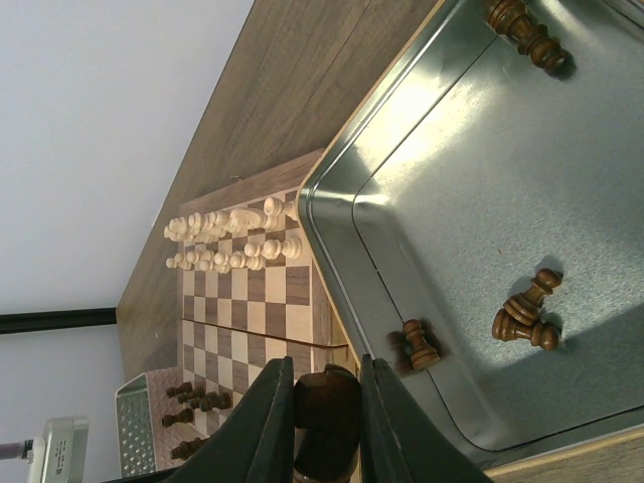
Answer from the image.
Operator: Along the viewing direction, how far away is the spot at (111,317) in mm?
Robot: I'd say 873 millimetres.
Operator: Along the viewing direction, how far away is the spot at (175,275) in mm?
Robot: I'd say 573 millimetres.
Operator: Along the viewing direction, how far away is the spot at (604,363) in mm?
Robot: I'd say 171 millimetres.
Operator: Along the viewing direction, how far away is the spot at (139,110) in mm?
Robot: I'd say 516 millimetres.
